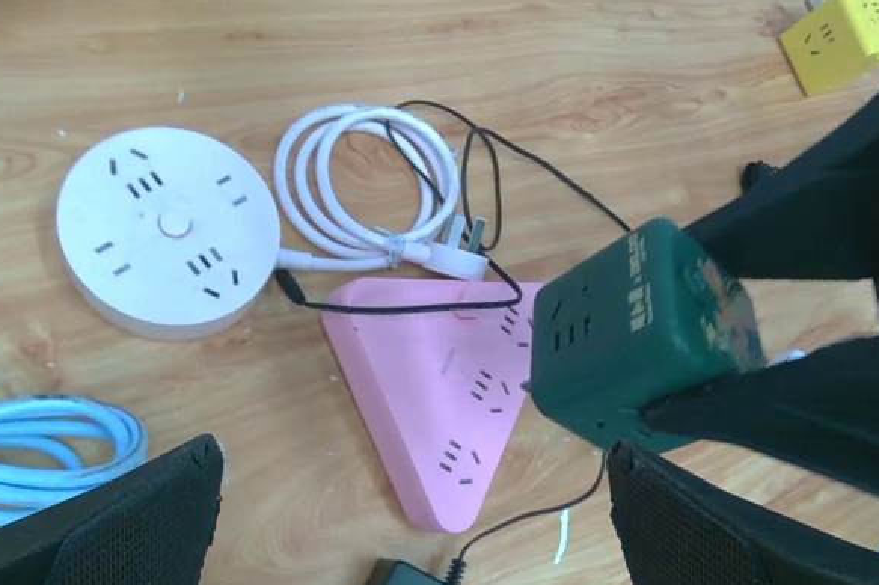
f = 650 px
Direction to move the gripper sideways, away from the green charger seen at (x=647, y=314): left.
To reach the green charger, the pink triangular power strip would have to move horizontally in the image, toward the right.
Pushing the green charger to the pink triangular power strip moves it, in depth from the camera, farther
